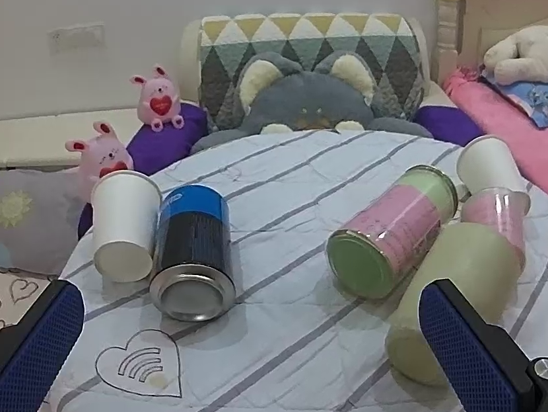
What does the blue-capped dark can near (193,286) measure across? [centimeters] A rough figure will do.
Roughly 6 cm.
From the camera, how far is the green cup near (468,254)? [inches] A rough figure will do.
The camera is 10 in from the green cup near (468,254).
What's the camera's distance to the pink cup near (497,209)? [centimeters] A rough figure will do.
It's 30 cm away.
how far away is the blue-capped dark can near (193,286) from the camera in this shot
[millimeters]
It's roughly 283 mm from the lens.
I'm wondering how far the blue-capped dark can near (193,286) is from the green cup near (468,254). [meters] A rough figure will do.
Straight line: 0.20 m.
